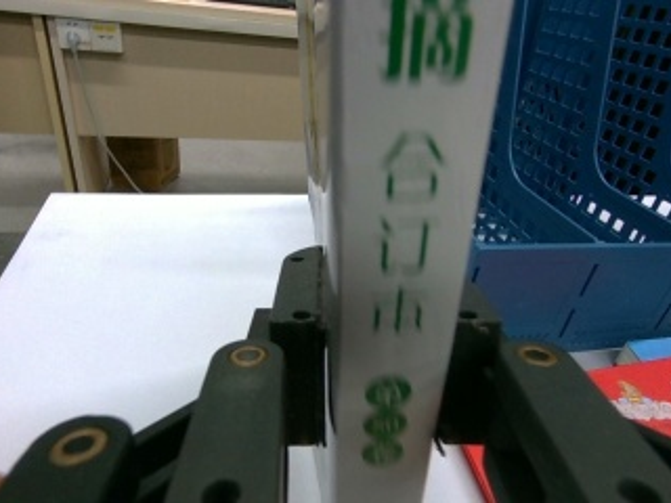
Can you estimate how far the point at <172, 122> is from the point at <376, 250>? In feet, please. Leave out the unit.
5.4
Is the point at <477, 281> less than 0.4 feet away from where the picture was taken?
no
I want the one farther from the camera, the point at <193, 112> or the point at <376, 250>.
point at <193, 112>
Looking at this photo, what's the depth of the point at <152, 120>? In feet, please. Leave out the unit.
5.0
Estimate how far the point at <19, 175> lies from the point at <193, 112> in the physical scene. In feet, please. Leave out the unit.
3.1
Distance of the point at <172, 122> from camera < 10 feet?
yes
